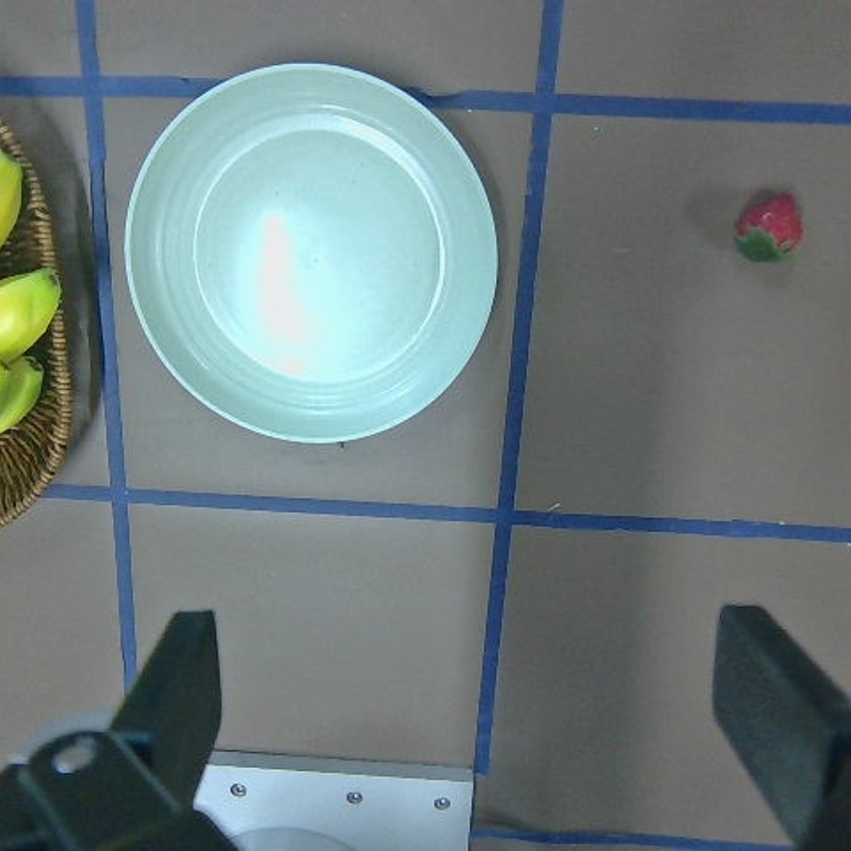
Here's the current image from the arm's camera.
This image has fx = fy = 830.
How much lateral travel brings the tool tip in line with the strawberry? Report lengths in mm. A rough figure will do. 165 millimetres right
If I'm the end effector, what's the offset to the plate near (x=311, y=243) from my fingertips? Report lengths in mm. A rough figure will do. 70 millimetres left; 74 millimetres up; 312 millimetres forward
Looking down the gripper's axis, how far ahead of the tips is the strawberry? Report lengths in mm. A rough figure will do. Approx. 284 millimetres
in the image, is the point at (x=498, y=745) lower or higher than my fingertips Lower
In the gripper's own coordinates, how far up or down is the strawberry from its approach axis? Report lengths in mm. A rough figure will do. 80 millimetres up
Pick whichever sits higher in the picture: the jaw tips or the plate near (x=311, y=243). The plate near (x=311, y=243)
